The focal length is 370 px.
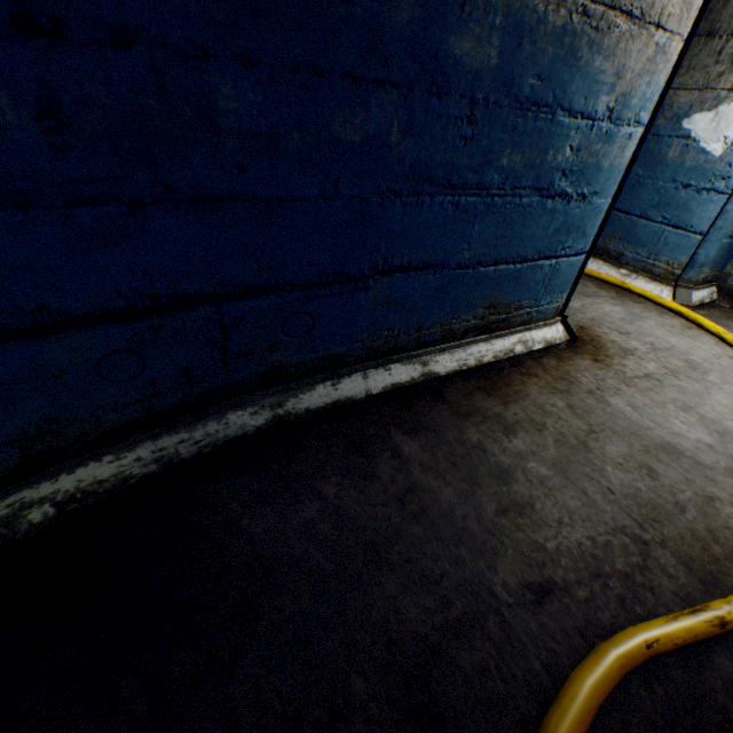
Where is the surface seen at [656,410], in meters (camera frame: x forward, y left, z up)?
(2.04, -1.62, -0.25)

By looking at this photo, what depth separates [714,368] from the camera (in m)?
2.52

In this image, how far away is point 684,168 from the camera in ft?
10.4

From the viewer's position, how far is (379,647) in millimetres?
1007

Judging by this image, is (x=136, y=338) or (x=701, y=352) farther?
(x=701, y=352)

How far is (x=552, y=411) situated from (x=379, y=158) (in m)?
1.50

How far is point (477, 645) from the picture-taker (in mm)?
1036

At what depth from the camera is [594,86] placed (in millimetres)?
1564

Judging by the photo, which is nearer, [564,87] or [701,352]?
[564,87]

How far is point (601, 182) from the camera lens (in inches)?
76.2

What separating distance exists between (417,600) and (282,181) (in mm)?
1359

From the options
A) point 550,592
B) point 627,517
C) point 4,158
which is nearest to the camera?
point 4,158

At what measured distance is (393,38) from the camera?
1.10 metres

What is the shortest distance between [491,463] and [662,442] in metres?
0.96

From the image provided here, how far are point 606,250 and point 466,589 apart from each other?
13.0 feet

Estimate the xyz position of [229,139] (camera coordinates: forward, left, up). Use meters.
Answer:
(1.01, 0.38, 0.63)

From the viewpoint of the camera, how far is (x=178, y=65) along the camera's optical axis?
2.88ft

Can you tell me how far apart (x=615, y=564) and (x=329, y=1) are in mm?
1942

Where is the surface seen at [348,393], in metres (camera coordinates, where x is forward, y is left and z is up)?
(1.77, 0.09, -0.13)

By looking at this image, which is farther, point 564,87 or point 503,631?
point 564,87

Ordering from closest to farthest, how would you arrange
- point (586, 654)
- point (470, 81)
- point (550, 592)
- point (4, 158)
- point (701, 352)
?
point (4, 158) → point (586, 654) → point (550, 592) → point (470, 81) → point (701, 352)

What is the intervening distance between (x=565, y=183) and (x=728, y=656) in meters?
1.90

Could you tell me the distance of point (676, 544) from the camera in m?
1.37
